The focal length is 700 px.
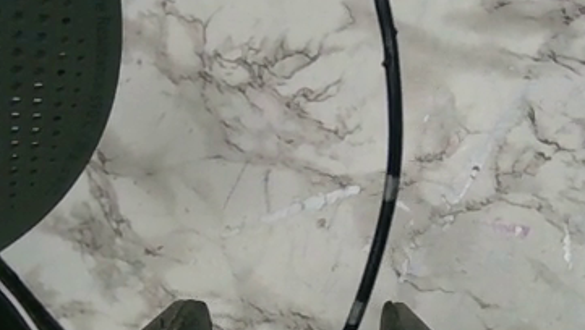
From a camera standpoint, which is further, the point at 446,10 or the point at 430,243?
the point at 446,10

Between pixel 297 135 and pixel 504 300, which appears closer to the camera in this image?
pixel 504 300

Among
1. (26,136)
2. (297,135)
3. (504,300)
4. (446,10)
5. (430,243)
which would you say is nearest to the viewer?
(26,136)

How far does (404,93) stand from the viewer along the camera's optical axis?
0.366 m

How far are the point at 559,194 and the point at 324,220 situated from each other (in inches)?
4.67

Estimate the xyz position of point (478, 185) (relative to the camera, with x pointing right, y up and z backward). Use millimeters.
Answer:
(87, -10, -326)

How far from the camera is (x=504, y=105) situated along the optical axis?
1.095 feet

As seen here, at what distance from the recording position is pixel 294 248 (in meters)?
0.369

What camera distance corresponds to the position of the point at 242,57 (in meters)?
0.437

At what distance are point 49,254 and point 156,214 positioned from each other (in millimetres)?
94

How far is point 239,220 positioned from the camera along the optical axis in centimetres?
39.5

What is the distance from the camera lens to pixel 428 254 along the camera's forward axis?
32.7cm

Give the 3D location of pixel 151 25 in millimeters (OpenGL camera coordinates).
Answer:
(-96, 94, -494)

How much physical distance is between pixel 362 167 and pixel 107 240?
0.180 meters

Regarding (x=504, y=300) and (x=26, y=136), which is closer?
(x=26, y=136)

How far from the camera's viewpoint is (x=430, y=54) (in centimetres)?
36.6

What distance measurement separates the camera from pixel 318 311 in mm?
349

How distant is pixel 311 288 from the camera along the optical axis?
35.5 centimetres

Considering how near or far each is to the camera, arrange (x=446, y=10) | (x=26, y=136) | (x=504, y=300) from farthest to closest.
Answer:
1. (x=446, y=10)
2. (x=504, y=300)
3. (x=26, y=136)

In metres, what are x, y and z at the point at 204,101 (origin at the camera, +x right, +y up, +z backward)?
(-0.054, 0.039, -0.442)

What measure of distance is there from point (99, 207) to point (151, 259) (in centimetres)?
6.4

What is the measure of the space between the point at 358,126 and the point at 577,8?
0.120 metres

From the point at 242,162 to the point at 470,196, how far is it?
0.140 m
